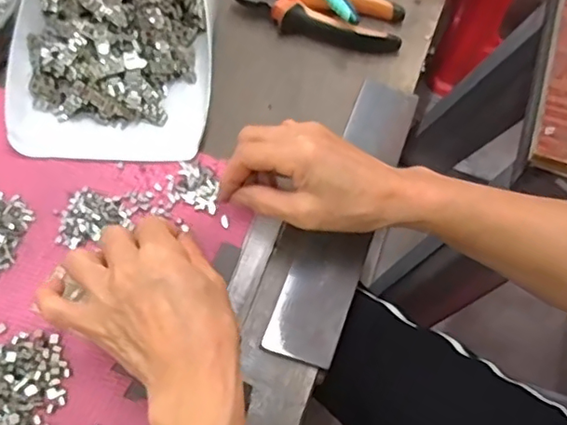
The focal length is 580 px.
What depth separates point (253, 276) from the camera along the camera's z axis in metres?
0.411

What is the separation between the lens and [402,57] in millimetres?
522

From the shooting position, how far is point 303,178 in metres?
0.376

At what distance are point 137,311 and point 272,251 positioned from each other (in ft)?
0.423

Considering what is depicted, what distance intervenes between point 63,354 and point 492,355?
0.937 metres

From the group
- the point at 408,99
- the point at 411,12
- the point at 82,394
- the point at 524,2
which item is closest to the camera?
the point at 82,394

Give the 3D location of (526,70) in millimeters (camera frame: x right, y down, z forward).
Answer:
(315, -184, 757)

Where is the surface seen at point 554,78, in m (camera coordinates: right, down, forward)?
(0.261, -0.128, 0.560)

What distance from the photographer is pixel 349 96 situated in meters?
0.509

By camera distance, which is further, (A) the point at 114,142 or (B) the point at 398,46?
(B) the point at 398,46

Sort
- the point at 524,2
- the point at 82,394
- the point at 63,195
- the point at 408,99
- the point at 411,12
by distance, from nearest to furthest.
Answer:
the point at 82,394
the point at 63,195
the point at 408,99
the point at 411,12
the point at 524,2

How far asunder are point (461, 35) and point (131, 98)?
1050 millimetres

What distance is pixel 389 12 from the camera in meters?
0.532

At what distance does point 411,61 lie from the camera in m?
0.521

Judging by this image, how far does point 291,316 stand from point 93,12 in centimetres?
28.7

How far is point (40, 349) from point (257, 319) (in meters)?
0.144

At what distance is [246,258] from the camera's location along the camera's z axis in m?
0.417

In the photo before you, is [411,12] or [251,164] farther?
[411,12]

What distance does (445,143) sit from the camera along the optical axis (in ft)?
3.192

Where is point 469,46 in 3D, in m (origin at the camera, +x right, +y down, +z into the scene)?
(0.420, -0.373, 1.317)

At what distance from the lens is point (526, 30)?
2.404ft

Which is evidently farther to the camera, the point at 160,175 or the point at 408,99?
the point at 408,99

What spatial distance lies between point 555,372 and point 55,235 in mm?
980
